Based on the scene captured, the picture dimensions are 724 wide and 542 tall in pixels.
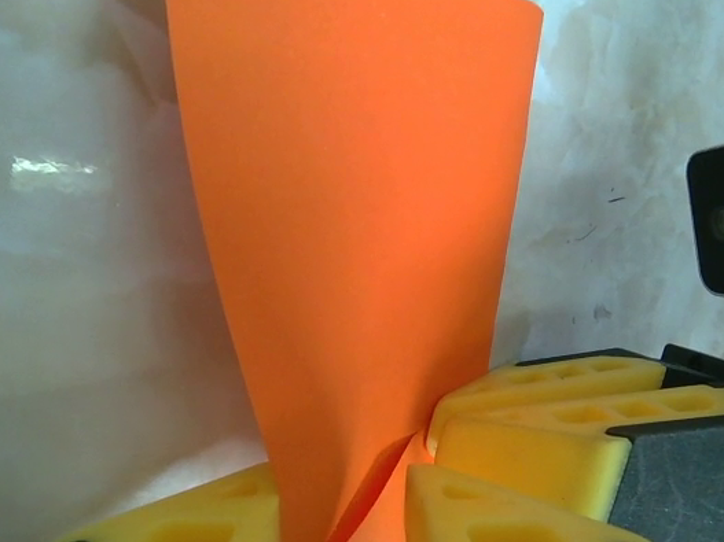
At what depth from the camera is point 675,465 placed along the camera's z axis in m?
0.094

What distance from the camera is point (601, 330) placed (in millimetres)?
198

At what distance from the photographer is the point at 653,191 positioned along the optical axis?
20.5cm

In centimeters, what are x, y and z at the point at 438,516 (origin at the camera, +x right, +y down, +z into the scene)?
(1.0, 3.2, 7.0)

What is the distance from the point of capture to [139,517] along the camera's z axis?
6.8cm

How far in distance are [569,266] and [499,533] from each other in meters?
0.121

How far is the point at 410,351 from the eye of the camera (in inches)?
4.65

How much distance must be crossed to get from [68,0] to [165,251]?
38 millimetres

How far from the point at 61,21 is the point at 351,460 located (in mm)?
88

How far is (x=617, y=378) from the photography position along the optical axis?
0.123m

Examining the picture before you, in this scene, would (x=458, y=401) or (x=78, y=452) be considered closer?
(x=78, y=452)

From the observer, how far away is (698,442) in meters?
0.093

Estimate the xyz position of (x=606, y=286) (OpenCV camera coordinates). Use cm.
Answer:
(8.8, 0.6, 19.5)

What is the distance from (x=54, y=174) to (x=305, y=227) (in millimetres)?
41

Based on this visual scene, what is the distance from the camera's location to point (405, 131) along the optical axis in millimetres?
112

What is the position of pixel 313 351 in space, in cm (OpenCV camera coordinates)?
(-0.9, 1.5, 10.0)

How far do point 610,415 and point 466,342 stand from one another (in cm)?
3.8

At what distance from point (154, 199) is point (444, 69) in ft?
0.220

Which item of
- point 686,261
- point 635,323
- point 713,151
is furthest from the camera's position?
point 686,261

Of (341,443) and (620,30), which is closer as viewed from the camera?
(341,443)

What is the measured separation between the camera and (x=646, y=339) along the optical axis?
228mm

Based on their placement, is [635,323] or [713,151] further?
[635,323]

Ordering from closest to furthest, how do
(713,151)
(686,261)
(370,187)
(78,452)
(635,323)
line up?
1. (78,452)
2. (370,187)
3. (713,151)
4. (635,323)
5. (686,261)
